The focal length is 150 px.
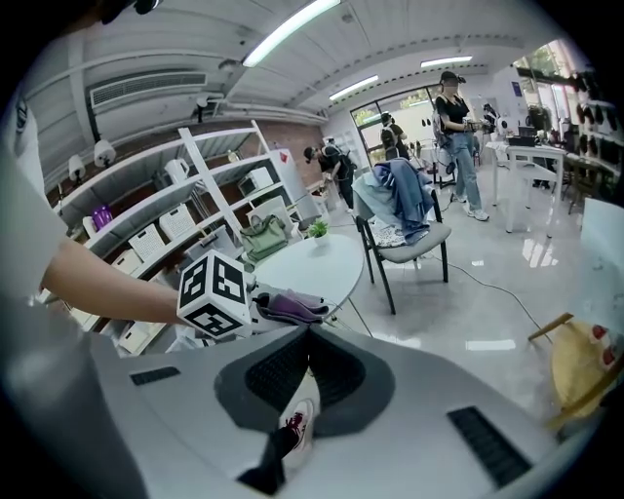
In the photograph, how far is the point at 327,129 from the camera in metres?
4.064

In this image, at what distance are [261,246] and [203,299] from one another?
1.314 metres

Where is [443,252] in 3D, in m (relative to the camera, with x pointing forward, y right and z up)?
(0.764, 0.847, -0.004)

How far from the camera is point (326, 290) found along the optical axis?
0.346 m

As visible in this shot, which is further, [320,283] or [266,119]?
[266,119]

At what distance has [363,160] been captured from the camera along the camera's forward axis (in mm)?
4250

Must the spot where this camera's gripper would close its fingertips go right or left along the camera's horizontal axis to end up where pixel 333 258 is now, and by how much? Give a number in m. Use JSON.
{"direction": "right", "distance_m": 0.076}

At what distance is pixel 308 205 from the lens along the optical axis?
8.204 ft

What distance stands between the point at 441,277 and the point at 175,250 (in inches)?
96.81

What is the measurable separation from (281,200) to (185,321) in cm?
144.2

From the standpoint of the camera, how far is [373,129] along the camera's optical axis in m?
3.712

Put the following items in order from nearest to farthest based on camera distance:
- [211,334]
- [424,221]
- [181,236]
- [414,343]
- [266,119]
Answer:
[211,334] → [414,343] → [424,221] → [181,236] → [266,119]

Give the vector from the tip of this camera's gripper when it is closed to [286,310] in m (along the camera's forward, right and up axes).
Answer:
(0.138, -0.038, -0.048)

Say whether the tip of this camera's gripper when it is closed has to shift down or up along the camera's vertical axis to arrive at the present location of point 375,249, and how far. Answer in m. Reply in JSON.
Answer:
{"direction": "up", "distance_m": 0.070}

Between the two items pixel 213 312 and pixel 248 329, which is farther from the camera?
pixel 248 329

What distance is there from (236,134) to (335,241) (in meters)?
1.909

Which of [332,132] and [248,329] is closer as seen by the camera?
[248,329]

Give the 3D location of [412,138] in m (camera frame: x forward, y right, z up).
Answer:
(3.300, 3.091, 3.477)

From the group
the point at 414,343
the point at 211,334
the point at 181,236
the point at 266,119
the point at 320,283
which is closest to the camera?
the point at 211,334

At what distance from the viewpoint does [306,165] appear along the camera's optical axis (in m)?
3.437

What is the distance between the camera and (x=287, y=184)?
2079mm

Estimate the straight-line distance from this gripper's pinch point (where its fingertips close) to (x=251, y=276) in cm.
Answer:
13.4

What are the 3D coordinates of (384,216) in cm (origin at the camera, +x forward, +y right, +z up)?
(89.3, 47.7, 23.3)

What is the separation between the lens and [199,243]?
105.0 centimetres

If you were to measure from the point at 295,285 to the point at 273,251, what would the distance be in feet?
3.357

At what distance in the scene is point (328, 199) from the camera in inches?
126.71

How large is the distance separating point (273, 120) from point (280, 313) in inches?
152.62
